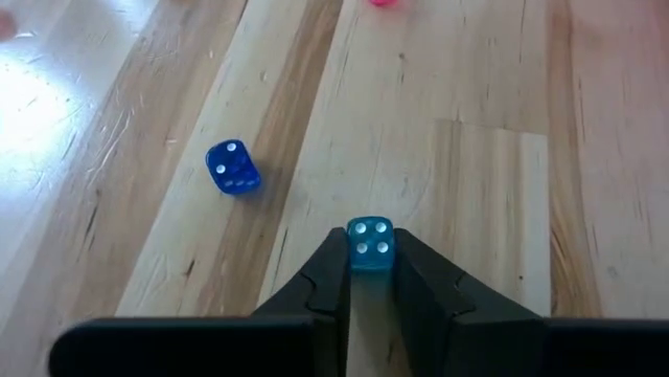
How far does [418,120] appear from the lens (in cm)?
12.0

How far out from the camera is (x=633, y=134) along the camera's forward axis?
114 mm

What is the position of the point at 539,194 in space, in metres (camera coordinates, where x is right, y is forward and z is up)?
(0.066, 0.109, -0.001)

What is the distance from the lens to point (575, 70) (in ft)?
0.404

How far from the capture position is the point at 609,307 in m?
0.097

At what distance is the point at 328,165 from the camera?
0.116 metres

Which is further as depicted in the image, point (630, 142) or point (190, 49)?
point (190, 49)

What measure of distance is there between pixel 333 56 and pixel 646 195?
116 mm

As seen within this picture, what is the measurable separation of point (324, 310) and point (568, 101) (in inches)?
4.55

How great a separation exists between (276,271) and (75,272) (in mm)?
65

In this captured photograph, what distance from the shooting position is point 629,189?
10.8 cm

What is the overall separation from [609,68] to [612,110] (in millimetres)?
18

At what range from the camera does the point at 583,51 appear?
126mm

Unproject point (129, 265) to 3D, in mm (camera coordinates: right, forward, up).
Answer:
(-67, 108, -24)

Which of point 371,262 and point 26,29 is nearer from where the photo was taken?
point 371,262

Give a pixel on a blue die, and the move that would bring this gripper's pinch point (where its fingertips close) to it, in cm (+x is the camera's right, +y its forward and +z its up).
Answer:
[232,167], offset (-4.3, -0.4, 2.7)

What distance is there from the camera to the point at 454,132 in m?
0.118

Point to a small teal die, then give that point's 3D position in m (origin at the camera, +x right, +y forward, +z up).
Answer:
(368, 243), at (0.009, 0.097, -0.015)

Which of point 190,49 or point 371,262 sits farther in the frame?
point 190,49
